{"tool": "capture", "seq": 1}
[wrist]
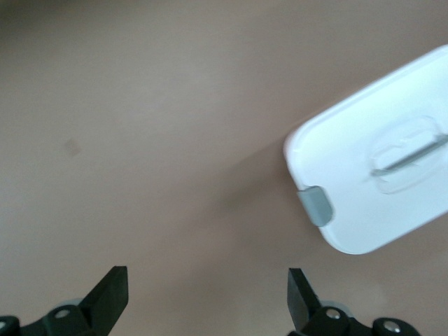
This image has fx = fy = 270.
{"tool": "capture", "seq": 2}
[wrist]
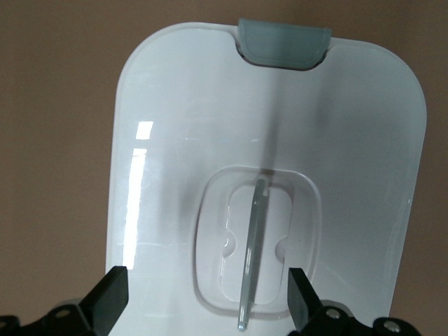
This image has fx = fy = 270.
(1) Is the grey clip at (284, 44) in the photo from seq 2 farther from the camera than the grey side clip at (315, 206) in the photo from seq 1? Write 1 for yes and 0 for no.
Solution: 0
